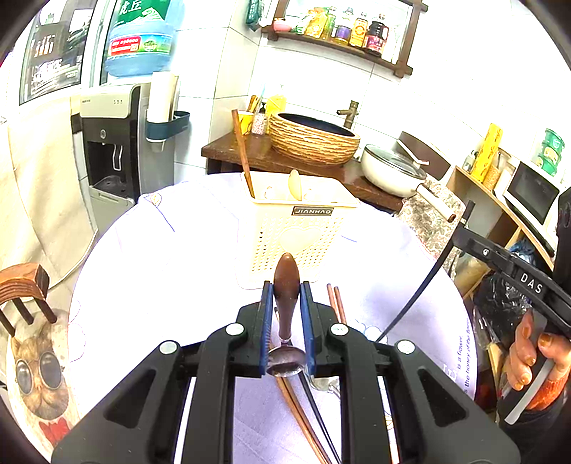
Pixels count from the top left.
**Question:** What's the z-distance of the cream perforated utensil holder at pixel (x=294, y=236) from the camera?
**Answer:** The depth is 10.7 in.

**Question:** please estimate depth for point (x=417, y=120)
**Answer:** Depth: 36.9 in.

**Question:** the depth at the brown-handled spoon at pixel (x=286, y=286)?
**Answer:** Maybe 4.5 in.

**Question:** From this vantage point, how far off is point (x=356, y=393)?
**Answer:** 1.9 in or so.

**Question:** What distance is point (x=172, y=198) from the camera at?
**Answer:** About 17.1 in.

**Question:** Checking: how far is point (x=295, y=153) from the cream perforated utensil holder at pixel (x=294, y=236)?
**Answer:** Roughly 22.9 in.

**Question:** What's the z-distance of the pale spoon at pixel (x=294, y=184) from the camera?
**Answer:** Somewhere near 9.8 in.

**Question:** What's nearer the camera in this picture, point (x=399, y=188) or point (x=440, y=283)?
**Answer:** Point (x=440, y=283) sits closer.

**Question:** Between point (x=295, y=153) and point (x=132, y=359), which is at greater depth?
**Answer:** I'd go with point (x=295, y=153).

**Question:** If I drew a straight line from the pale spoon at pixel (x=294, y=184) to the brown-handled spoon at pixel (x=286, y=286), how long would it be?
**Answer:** Looks like 6.2 in.

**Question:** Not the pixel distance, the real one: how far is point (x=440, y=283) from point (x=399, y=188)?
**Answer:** Roughly 16.8 in in a straight line.

